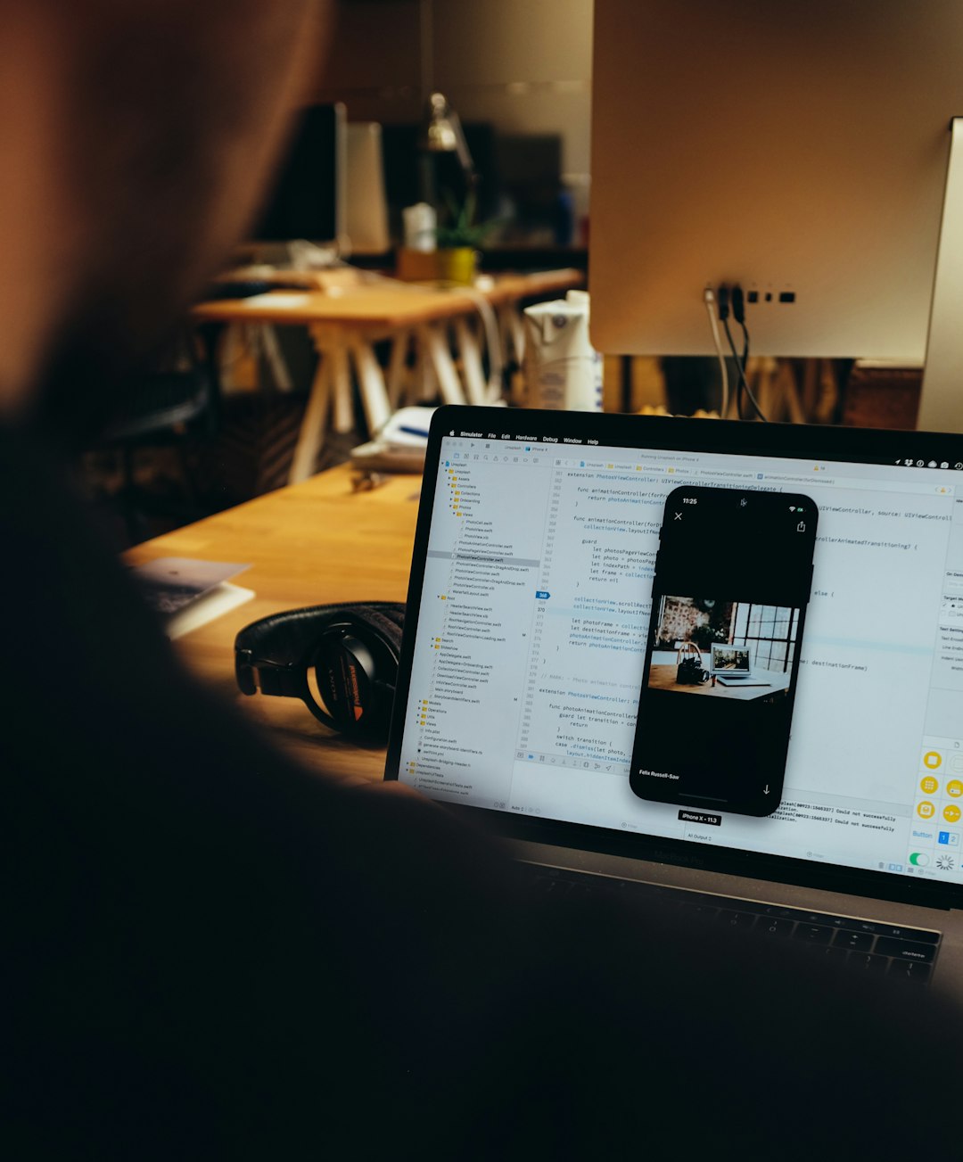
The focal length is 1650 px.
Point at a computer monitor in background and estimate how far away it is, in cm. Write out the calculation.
Pixel: (309, 183)
Edge pixels: (292, 241), (331, 104)
Size in pixels = √((331 − 292)² + (241 − 104)²) = 142 px
Real size ≈ 35.2 cm
Distance = focal length × real size ÷ size in pixels = 1650 × 35.2 ÷ 142 = 409.0 cm
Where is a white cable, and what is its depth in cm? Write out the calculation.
Pixel: (718, 349)
Edge pixels: (708, 287), (725, 417)
Size in pixels = √((725 − 708)² + (417 − 287)²) = 131 px
Real size ≈ 11.3 cm
Distance = focal length × real size ÷ size in pixels = 1650 × 11.3 ÷ 131 = 142.3 cm
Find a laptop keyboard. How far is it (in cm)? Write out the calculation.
Pixel: (766, 923)
Edge pixels: (518, 867), (933, 958)
Size in pixels = √((933 − 518)² + (958 − 867)²) = 425 px
Real size ≈ 23.8 cm
Distance = focal length × real size ÷ size in pixels = 1650 × 23.8 ÷ 425 = 92.4 cm
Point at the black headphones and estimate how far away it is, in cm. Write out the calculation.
Pixel: (328, 660)
Edge pixels: (234, 647), (396, 671)
Size in pixels = √((396 − 234)² + (671 − 647)²) = 164 px
Real size ≈ 11.1 cm
Distance = focal length × real size ÷ size in pixels = 1650 × 11.1 ÷ 164 = 111.7 cm
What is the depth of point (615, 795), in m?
0.980
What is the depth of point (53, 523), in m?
0.578
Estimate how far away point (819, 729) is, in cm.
95.0
